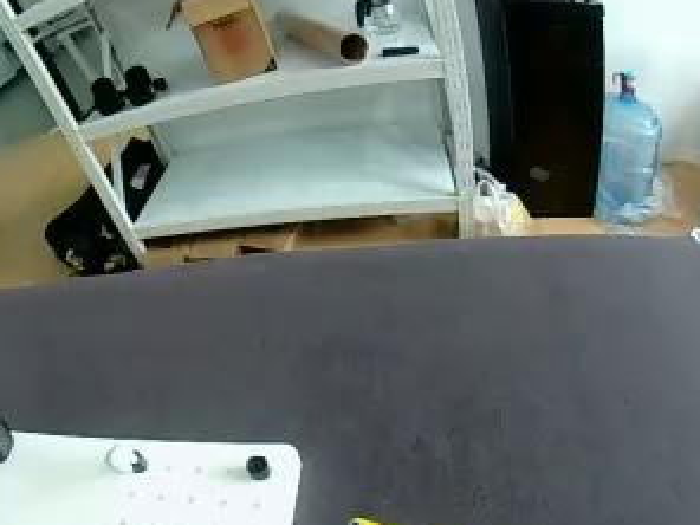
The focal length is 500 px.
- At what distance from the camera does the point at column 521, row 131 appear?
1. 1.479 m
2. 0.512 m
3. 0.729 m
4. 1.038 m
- 1.
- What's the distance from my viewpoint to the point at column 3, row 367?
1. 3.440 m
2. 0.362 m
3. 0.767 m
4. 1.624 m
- 2.
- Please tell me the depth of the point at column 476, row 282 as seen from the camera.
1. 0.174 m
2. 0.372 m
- 2.
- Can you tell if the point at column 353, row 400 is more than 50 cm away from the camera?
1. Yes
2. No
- 2.
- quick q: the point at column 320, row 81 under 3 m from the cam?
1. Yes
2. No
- 1.
